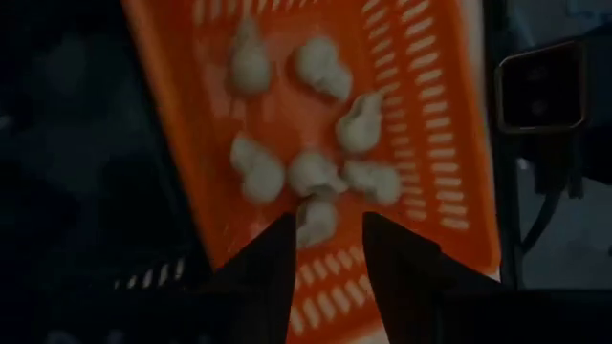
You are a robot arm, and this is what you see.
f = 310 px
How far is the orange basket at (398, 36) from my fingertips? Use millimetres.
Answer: 105
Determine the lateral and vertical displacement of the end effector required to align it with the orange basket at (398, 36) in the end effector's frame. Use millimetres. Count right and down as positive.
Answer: (35, -68)
